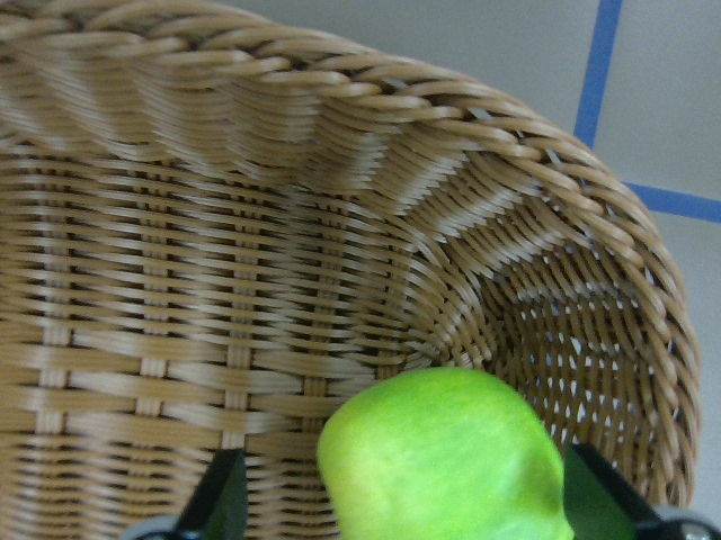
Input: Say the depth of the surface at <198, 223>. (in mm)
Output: about 188 mm
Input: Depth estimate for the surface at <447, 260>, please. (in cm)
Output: about 20.9 cm
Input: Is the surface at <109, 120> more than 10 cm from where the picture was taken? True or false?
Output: true
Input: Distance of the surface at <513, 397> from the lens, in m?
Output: about 0.169 m
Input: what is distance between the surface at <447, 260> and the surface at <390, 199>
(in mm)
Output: about 37 mm
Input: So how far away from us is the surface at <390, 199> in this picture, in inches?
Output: about 7.5 in
